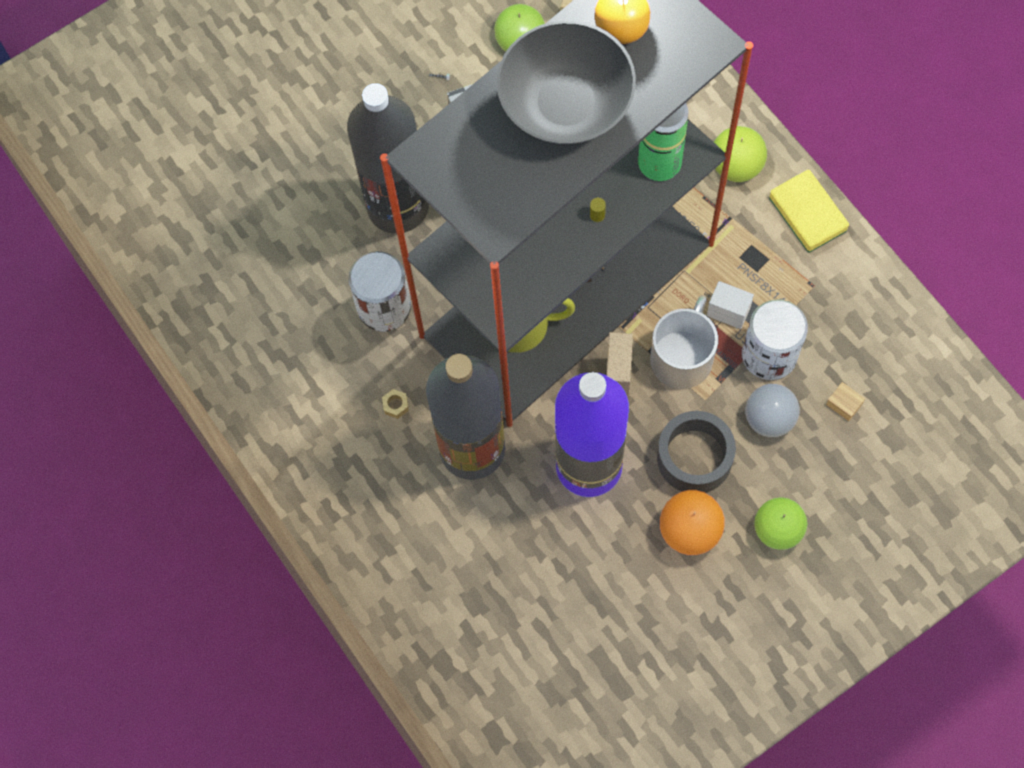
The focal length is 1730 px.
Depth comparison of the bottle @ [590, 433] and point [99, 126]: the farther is point [99, 126].
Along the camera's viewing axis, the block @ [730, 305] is 231 centimeters out.
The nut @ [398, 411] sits 230 centimeters from the camera.
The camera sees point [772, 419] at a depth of 224 centimeters.
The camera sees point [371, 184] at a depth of 228 centimeters.
